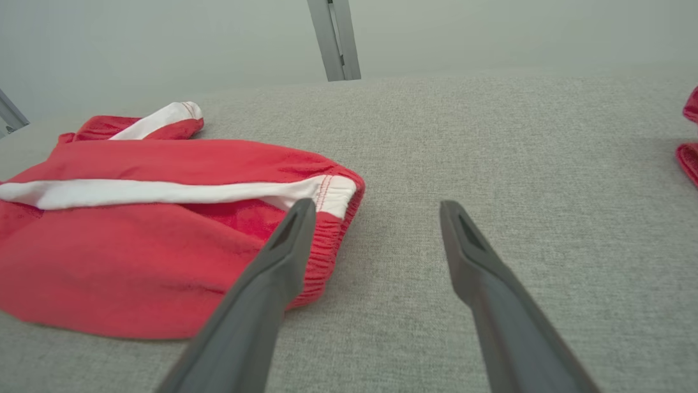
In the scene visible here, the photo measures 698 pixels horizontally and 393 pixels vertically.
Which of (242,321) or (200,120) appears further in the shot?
(200,120)

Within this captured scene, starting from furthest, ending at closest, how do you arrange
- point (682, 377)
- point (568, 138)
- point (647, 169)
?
point (568, 138) → point (647, 169) → point (682, 377)

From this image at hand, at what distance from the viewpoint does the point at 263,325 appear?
71mm

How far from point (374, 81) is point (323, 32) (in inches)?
13.62

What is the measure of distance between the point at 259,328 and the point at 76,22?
97.5cm

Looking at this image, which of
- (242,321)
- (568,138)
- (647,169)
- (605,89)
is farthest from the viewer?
(605,89)

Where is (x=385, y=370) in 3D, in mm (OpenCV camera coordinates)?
(16, 76, 141)

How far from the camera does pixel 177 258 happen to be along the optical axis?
0.164 meters

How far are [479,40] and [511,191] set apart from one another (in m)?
0.511

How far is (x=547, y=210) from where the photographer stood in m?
0.178

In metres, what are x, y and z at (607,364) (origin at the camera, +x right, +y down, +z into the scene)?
(0.106, 0.069, 0.123)

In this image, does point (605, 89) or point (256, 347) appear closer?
point (256, 347)

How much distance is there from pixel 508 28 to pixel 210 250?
637mm

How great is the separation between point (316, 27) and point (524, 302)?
681 millimetres

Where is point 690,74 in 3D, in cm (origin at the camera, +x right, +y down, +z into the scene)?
(33.4, -11.8, 27.4)

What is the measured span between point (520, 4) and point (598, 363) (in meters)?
0.612

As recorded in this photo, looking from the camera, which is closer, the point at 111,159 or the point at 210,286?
the point at 210,286

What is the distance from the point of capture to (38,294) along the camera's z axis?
0.182 metres

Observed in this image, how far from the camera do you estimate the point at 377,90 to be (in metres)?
0.342

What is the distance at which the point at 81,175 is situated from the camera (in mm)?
213

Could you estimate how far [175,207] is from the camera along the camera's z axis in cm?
17.7

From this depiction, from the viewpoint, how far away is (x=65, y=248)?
179 mm

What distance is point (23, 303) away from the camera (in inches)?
7.31
